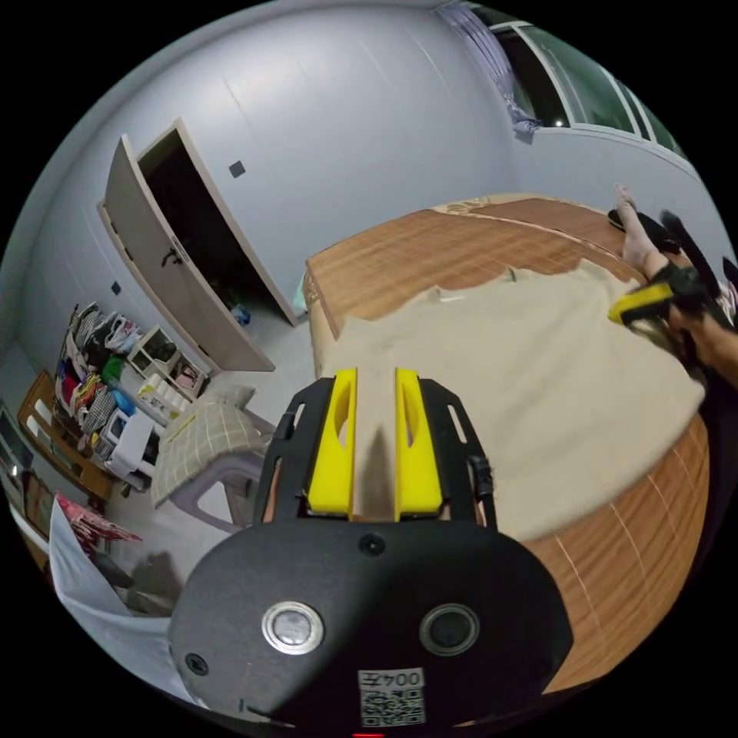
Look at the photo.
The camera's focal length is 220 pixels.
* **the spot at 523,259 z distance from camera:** 0.50 meters.
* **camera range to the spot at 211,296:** 1.25 meters.
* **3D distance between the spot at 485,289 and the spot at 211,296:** 1.70 meters.
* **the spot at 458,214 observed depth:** 1.01 meters.
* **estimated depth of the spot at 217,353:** 2.02 meters.
